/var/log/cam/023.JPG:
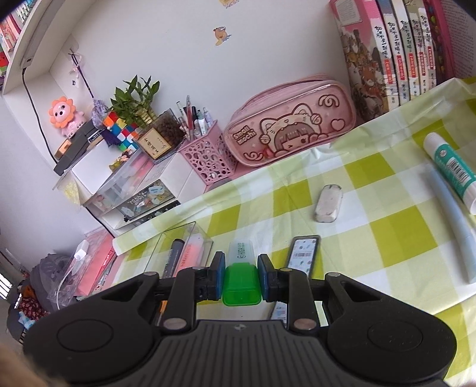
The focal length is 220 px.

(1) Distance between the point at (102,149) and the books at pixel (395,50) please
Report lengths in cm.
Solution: 52.0
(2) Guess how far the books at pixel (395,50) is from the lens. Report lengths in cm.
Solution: 15.5
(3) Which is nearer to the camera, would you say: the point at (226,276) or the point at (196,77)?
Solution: point at (226,276)
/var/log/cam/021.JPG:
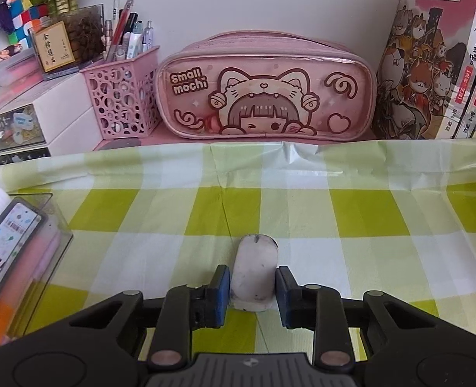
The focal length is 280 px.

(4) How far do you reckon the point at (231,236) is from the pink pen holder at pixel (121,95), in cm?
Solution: 21.6
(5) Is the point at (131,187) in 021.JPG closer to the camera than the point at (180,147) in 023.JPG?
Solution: Yes.
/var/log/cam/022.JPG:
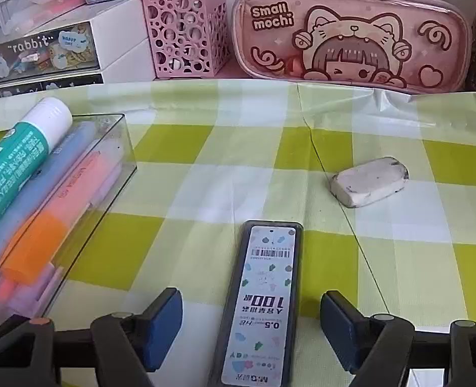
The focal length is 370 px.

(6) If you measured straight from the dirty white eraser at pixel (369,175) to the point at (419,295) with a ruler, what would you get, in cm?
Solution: 8.2
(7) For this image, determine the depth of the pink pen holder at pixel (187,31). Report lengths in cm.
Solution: 35.0
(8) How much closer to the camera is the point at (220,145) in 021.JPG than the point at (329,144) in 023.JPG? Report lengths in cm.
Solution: 4.5
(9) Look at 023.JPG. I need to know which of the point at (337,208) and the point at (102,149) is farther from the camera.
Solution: point at (102,149)
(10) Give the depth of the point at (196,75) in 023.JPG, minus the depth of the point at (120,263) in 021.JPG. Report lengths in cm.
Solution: 18.3
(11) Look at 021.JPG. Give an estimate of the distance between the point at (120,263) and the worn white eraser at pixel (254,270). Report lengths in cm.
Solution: 10.1
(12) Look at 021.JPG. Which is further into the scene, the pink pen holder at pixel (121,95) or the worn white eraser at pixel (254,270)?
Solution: pink pen holder
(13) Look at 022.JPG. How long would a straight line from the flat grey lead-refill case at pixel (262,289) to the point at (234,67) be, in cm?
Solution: 29.0
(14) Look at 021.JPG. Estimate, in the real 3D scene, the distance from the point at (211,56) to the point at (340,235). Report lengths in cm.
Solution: 18.9
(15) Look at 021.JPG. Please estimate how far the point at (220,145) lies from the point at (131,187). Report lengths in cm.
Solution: 8.8
